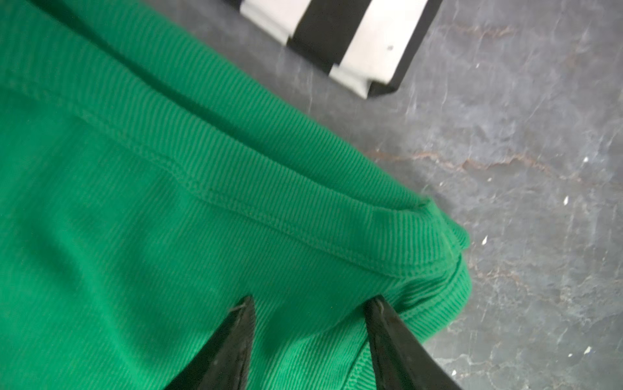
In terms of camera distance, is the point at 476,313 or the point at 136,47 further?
the point at 476,313

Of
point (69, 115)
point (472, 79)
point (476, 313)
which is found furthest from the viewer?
point (476, 313)

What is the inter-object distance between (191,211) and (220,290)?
0.101ft

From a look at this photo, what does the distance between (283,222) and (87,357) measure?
0.09 meters

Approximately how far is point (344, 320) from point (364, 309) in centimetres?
1.0

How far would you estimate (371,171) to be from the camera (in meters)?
0.09

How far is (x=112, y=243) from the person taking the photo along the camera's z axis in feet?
0.26

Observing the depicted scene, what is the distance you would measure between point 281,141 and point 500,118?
11.1 centimetres

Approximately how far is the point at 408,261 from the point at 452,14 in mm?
103

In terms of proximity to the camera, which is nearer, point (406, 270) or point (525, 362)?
point (406, 270)

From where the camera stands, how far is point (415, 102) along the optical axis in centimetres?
10.0

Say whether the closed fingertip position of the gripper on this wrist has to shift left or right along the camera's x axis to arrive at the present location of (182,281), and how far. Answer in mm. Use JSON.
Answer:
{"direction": "left", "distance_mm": 49}

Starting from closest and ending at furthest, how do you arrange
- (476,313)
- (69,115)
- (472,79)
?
(69,115)
(472,79)
(476,313)

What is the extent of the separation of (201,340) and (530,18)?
0.655ft

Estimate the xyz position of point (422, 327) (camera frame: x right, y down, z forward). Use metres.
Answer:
(0.049, 0.056, 0.095)

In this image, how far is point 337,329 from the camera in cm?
8.9

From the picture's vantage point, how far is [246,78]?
80 mm

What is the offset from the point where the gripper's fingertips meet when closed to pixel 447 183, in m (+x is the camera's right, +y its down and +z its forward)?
(0.068, -0.054, 0.014)

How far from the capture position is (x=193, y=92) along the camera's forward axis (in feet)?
0.26

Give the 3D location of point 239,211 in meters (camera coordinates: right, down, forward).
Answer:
(-0.027, 0.008, 0.083)

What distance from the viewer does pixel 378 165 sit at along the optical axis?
101mm

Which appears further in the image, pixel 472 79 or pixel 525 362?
pixel 525 362

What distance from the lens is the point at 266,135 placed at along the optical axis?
84 millimetres

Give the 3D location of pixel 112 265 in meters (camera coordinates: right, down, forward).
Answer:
(-0.072, 0.026, 0.079)

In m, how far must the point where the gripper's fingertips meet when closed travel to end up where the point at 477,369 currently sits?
0.12

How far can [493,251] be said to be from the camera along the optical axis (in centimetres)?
12.2

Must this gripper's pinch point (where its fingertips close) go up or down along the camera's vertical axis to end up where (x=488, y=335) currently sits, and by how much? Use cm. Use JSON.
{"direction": "down", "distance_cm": 3.2}
